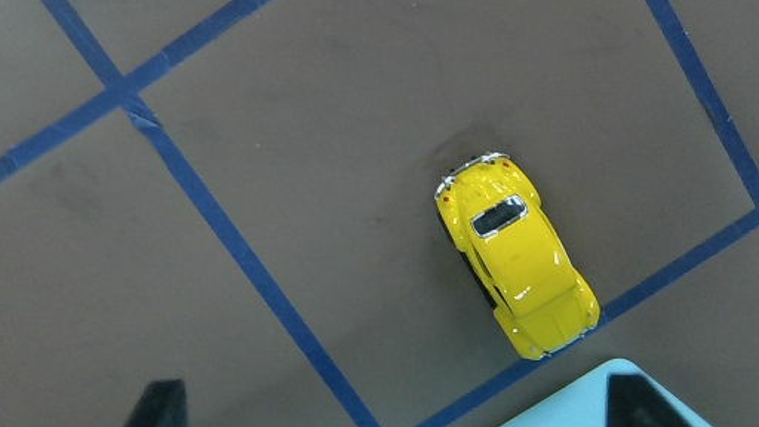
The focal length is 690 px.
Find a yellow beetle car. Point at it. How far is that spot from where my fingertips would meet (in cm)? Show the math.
Where the fingertips would meet: pixel (391, 392), depth ≈ 16.0 cm
Yellow beetle car: pixel (543, 306), depth ≈ 32.5 cm
Forward = object depth − fingertip depth = 32.5 − 16.0 = 16.5 cm
Right of the fingertips ≈ 8.4 cm
Down from the fingertips ≈ 1.9 cm
Total distance = √(forward² + right² + down²) = √(16.5² + 8.4² + 1.9²) = 18.6 cm
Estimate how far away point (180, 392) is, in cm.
14.2
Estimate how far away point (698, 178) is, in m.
0.353
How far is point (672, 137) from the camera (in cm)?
34.8
